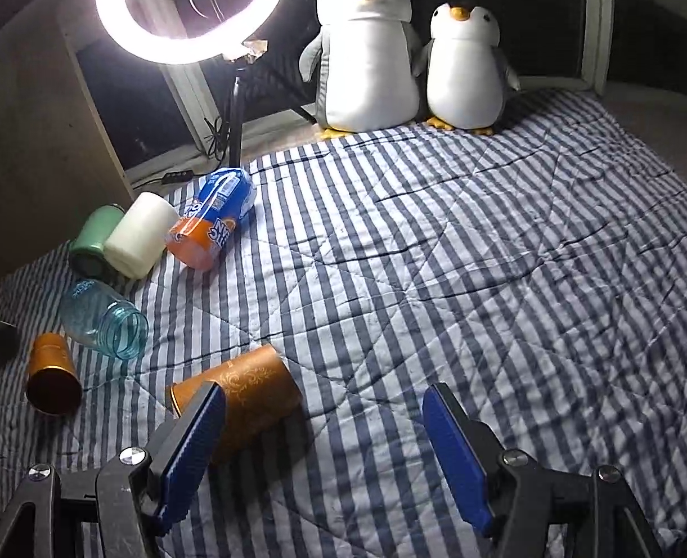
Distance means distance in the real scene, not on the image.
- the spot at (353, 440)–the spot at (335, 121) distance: 47 cm.
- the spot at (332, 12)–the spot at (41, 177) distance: 56 cm.
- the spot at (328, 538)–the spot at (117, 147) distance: 74 cm.
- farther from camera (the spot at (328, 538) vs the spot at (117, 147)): The spot at (117, 147).
